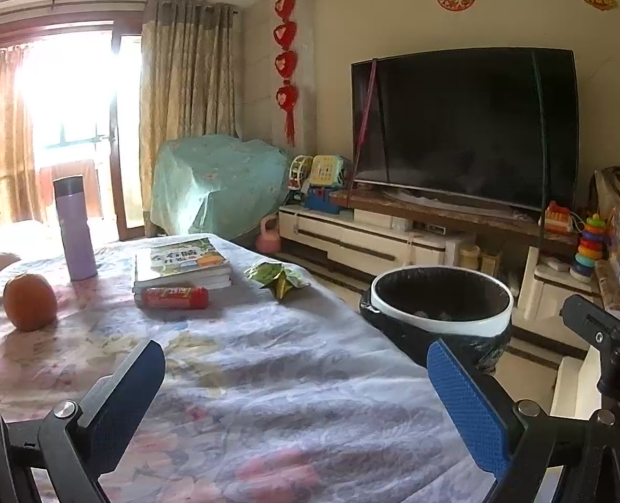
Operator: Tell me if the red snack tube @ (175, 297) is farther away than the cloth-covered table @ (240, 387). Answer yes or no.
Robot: Yes.
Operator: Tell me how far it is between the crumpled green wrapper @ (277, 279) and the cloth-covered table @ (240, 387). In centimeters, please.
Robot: 19.1 cm.
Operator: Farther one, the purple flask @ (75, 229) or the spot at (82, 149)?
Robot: The spot at (82, 149).
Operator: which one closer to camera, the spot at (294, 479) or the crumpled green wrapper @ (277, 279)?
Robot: The spot at (294, 479).
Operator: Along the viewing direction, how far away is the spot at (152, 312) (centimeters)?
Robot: 36.6 cm.
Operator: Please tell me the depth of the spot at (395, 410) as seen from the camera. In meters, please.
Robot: 0.221 m.
